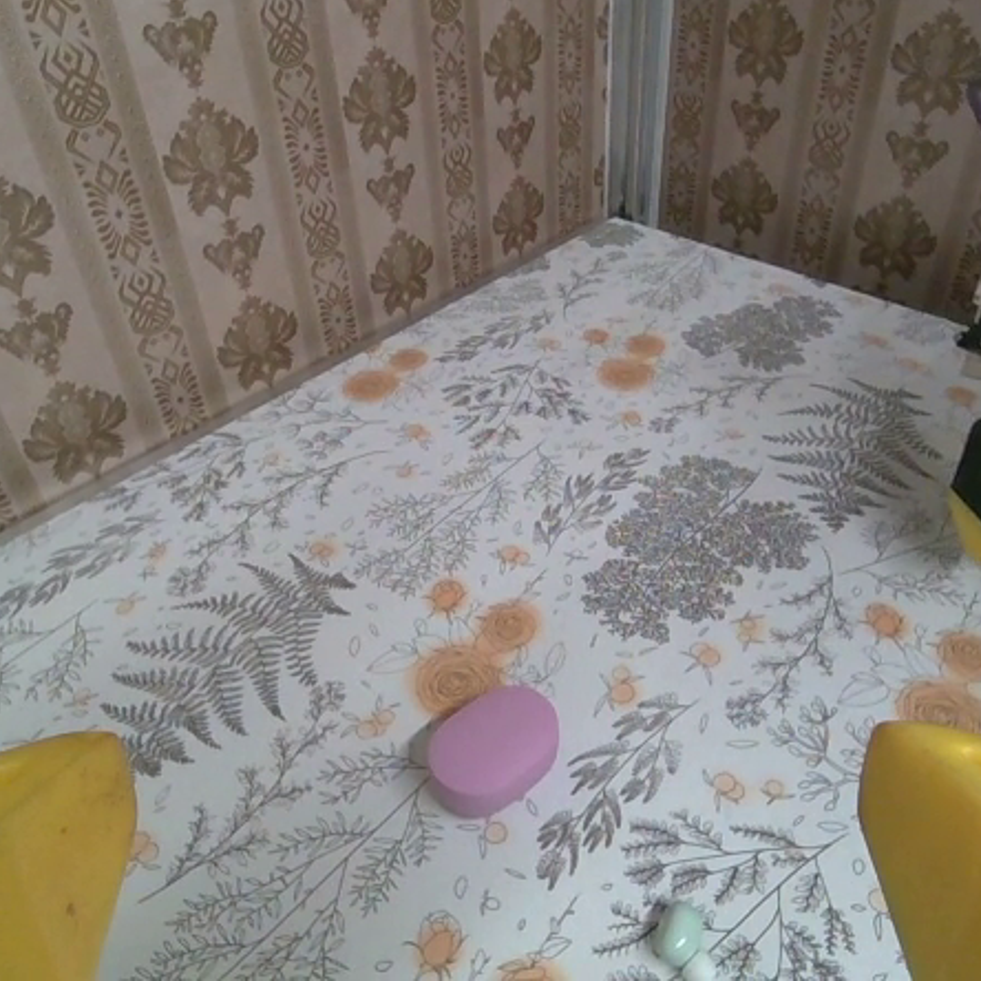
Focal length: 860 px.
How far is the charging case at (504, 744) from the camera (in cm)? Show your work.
True size ≈ 5.9 cm
Edge pixels: (433, 787), (554, 714)
Size in the image = √((554 − 433)² + (787 − 714)²) = 141 px
Depth = focal length × true size ÷ size in the image = 860 × 5.9 ÷ 141 = 36.0 cm
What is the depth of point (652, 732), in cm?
38.5
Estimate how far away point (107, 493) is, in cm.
53.8
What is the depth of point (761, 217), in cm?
79.0
